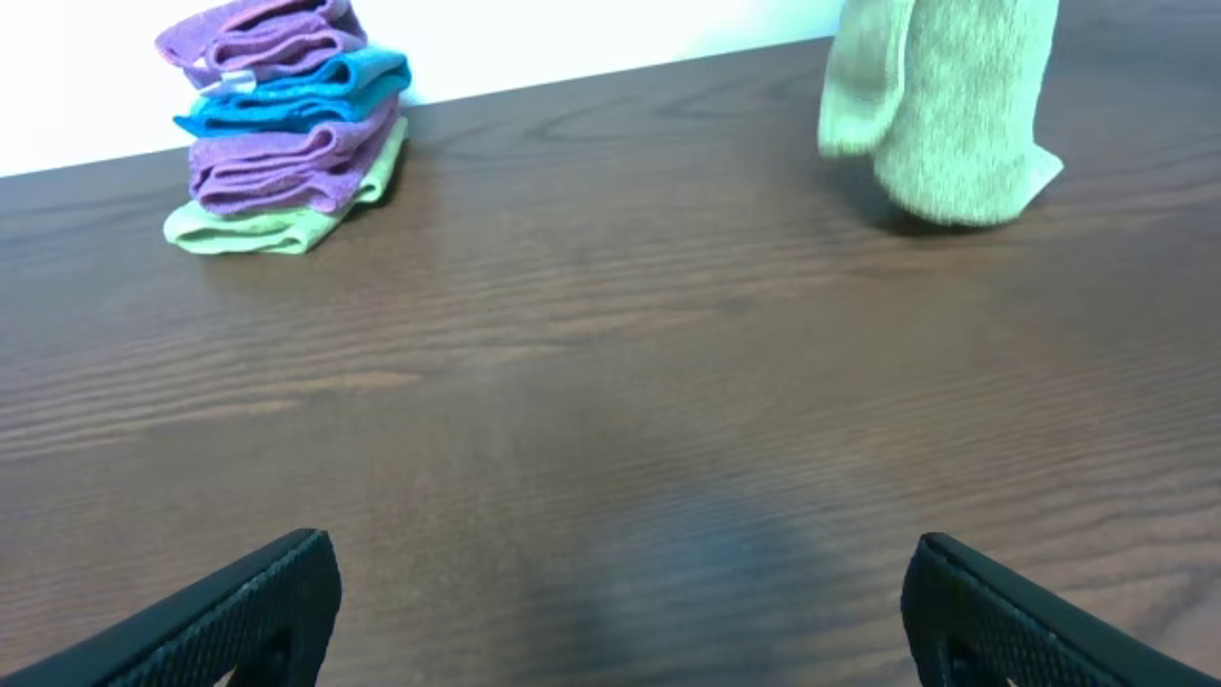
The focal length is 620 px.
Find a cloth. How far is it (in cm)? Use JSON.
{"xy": [939, 60], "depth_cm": 30.8}
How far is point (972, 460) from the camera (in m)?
0.26
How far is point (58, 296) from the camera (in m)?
0.40
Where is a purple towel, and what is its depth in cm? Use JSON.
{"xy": [260, 170], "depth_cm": 39.9}
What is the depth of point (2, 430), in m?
0.32
